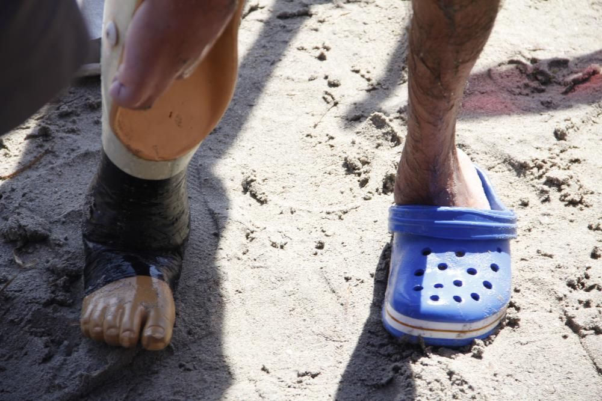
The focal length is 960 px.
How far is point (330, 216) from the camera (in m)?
1.031
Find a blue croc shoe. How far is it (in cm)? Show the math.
Location: (448, 272)
Edge pixels: (424, 342), (486, 177)
Size in the image = √((486 − 424)² + (342 − 177)²) = 176 px
Actual size ≈ 16.8 cm
Depth = focal length × actual size ÷ size in the image = 960 × 16.8 ÷ 176 = 91.6 cm
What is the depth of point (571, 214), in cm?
100.9
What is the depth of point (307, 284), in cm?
95.2
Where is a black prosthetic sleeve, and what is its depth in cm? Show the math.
Location: (134, 226)
Edge pixels: (87, 294), (151, 180)
Size in the image = √((151 − 87)² + (294 − 180)²) = 131 px
Actual size ≈ 12.6 cm
Depth = focal length × actual size ÷ size in the image = 960 × 12.6 ÷ 131 = 92.3 cm
